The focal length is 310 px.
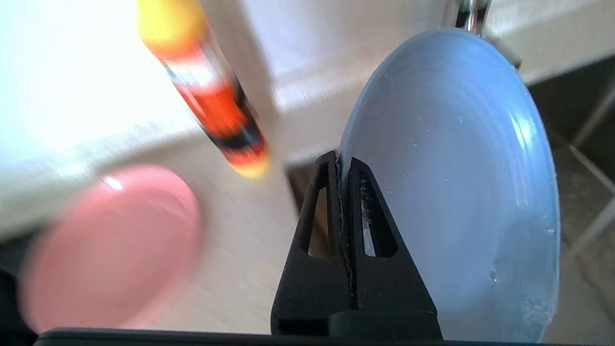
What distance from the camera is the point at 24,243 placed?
41.5cm

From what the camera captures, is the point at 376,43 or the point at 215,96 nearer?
the point at 215,96

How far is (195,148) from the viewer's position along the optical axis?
45.1 centimetres

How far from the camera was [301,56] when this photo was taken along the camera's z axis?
1.392ft

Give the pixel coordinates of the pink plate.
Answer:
(113, 245)

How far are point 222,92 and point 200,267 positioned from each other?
7.22 inches

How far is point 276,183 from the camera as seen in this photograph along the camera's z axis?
37.3cm

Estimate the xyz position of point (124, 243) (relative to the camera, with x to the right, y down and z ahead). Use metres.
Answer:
(-0.222, 0.080, 0.373)

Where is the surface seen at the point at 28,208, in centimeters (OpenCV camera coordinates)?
(-40.4, 4.5, 44.4)

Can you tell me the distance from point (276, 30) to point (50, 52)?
0.254 metres

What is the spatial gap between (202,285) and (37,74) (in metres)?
0.309

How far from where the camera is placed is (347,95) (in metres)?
0.428

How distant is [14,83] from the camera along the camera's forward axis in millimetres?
357

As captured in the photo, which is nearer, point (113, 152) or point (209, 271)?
point (209, 271)

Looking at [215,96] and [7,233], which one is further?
[7,233]

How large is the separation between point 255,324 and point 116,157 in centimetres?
33.7

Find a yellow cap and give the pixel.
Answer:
(170,24)

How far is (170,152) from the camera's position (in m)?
0.455

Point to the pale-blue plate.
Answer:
(451,183)

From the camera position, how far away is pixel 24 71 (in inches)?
13.80
